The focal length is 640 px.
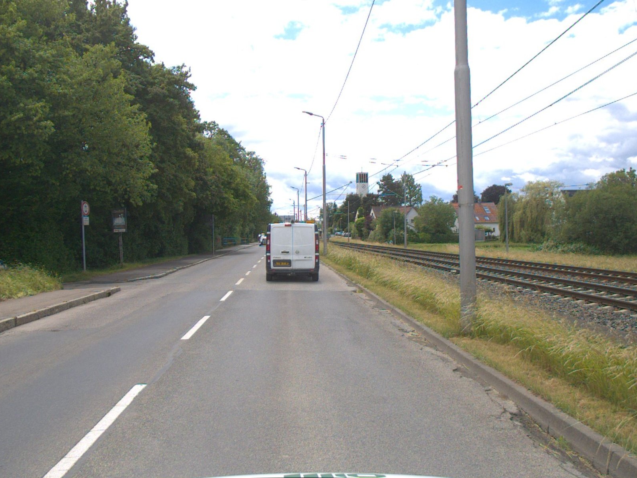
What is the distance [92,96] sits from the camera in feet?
92.3

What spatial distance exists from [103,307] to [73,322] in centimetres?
279

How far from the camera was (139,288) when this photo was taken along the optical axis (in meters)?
21.2

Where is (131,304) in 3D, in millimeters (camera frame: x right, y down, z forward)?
(-4690, 1569, 16033)

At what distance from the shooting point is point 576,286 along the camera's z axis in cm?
1918

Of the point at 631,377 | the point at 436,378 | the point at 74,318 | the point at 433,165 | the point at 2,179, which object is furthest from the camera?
the point at 433,165

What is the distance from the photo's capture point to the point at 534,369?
686 centimetres

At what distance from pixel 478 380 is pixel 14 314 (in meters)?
10.1

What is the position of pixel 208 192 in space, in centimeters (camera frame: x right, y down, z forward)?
(-819, -329, 4747)

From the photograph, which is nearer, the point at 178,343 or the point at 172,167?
the point at 178,343

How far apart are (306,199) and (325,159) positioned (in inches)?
1270

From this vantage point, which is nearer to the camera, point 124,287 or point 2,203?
point 124,287

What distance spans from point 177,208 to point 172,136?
7.14 metres

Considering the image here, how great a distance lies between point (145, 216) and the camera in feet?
128

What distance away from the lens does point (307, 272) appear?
832 inches

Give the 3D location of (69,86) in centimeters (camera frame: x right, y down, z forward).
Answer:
(-983, -573, 2508)

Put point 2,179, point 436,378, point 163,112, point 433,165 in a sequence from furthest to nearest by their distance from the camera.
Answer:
point 433,165
point 163,112
point 2,179
point 436,378

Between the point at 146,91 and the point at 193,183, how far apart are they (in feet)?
19.4

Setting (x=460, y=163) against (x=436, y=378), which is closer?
(x=436, y=378)

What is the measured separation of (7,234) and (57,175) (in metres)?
3.45

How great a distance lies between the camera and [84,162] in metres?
27.5

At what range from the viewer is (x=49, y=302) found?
15.5 metres

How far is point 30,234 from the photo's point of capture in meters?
27.3
